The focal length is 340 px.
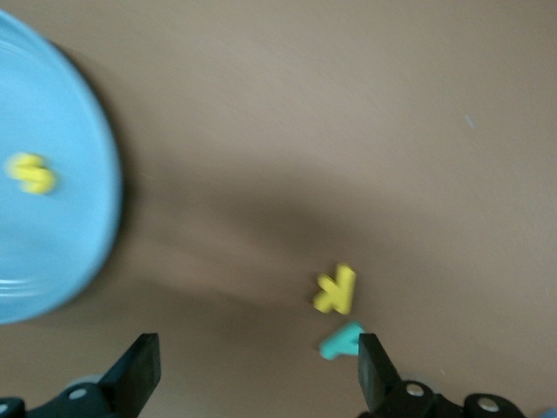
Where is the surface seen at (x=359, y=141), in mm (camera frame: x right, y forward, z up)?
(51, 217, 46)

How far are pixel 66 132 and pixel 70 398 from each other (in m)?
0.170

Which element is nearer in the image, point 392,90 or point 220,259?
point 392,90

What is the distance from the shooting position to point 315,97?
0.212 meters

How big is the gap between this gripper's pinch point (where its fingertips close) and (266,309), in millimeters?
80

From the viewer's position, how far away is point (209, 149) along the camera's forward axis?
22.0cm

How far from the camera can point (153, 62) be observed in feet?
0.687

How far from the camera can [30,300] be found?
0.737 ft

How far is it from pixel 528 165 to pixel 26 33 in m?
0.312

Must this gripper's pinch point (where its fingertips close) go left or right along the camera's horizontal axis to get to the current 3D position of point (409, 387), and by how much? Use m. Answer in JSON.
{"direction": "right", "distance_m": 0.050}

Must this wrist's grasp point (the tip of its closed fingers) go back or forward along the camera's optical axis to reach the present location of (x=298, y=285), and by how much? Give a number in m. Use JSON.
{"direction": "forward", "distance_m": 0.075}

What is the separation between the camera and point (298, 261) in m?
0.235

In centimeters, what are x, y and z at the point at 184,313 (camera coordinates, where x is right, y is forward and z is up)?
(-7.0, 24.5, -7.3)

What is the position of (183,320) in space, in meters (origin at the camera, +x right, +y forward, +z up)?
(-0.072, 0.247, -0.079)

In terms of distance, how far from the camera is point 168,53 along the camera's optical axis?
20.8cm

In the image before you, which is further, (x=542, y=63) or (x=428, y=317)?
(x=428, y=317)

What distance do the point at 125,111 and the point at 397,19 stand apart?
178 mm

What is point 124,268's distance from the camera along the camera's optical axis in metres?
0.239

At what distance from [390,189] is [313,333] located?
0.385 feet

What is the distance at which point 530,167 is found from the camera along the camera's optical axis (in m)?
0.217

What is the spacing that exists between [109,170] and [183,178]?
4.5 cm

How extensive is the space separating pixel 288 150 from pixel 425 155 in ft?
0.291

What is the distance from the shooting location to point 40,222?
223mm

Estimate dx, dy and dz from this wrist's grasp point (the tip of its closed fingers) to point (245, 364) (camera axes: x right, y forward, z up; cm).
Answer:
(-1.6, 8.9, -5.2)

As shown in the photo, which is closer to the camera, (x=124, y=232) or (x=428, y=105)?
(x=428, y=105)
